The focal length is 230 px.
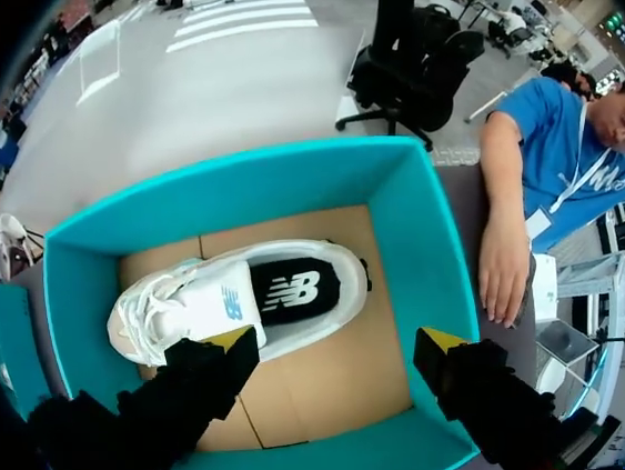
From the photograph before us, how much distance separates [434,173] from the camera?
0.155m

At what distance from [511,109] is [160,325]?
685mm

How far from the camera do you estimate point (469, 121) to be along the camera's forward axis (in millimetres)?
1392

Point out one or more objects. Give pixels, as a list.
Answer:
- white-and-grey mesh sneaker (242, 299)

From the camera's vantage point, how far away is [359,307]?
15.1 cm

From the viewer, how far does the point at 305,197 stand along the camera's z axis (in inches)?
9.02

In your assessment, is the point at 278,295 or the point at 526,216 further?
the point at 526,216

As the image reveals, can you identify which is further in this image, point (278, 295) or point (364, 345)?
point (364, 345)

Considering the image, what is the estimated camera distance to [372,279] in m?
0.268

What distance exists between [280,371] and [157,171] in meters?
0.934

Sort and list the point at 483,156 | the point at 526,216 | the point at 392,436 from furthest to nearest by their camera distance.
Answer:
the point at 526,216
the point at 483,156
the point at 392,436

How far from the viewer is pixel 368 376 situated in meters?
0.239

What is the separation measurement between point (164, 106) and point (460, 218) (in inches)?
31.98

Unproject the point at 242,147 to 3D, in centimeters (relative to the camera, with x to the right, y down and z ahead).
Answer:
(-29.9, -36.6, 90.4)

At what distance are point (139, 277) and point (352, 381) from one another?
0.298 metres

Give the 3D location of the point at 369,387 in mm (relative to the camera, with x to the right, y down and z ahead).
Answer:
(65, 186, 236)

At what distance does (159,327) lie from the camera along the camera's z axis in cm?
15.6

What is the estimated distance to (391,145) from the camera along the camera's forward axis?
6.26 inches
